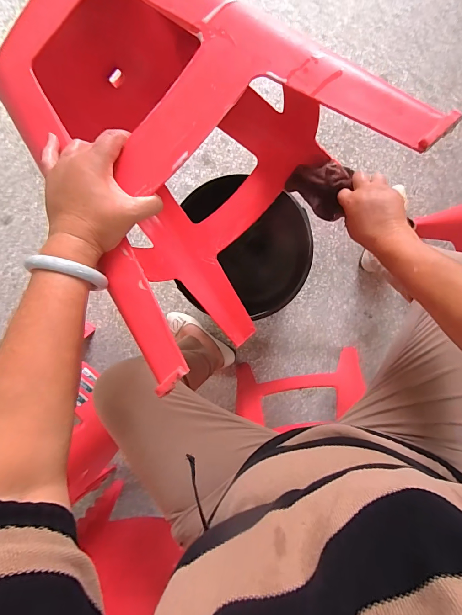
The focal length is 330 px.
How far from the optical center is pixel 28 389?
27.6 centimetres

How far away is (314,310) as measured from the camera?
998 mm

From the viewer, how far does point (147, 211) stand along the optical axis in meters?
0.351

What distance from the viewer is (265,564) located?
0.766 feet

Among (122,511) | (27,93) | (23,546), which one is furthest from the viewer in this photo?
(122,511)

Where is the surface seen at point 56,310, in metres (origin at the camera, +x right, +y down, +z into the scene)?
(-0.151, 0.002, 0.304)

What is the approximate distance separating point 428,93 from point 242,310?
84.6 cm

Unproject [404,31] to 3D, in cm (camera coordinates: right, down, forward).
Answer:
(48.5, -77.0, 87.6)

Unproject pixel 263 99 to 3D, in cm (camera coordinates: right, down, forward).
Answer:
(5.8, -35.0, 54.9)

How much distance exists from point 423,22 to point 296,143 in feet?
2.339

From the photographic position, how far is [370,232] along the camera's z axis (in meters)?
0.481

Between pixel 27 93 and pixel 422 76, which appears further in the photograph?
pixel 422 76

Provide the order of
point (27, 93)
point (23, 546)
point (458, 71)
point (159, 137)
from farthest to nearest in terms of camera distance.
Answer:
point (458, 71), point (27, 93), point (159, 137), point (23, 546)

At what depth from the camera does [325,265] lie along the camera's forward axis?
981mm

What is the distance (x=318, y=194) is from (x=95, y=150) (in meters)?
0.391

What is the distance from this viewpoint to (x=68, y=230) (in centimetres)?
32.6

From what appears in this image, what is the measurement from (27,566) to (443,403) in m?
0.463

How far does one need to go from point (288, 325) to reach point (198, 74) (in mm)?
771

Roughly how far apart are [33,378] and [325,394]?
89.1 centimetres

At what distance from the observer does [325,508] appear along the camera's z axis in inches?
10.18

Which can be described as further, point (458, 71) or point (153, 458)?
point (458, 71)

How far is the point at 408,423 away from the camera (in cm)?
45.6

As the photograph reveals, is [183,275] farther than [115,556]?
No
